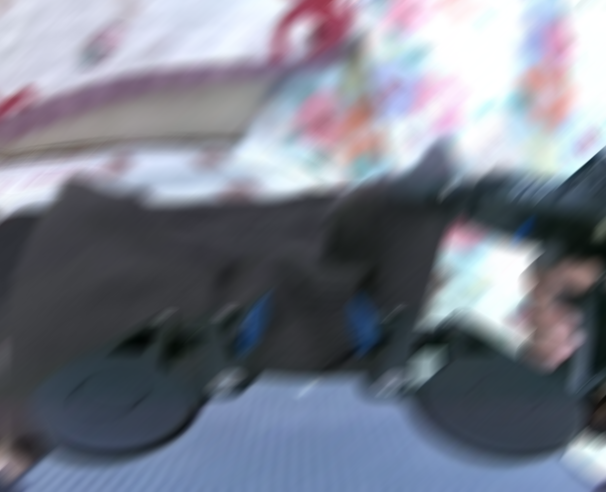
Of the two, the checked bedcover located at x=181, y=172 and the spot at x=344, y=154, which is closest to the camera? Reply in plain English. The checked bedcover located at x=181, y=172 is the nearer one.
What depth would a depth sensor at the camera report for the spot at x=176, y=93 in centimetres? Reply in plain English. Around 42.6 cm.
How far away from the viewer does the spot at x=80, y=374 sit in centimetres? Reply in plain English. It's 5.2 cm away.
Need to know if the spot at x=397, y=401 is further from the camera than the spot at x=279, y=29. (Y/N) N
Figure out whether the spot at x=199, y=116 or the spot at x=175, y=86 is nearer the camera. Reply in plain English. The spot at x=175, y=86 is nearer the lens.
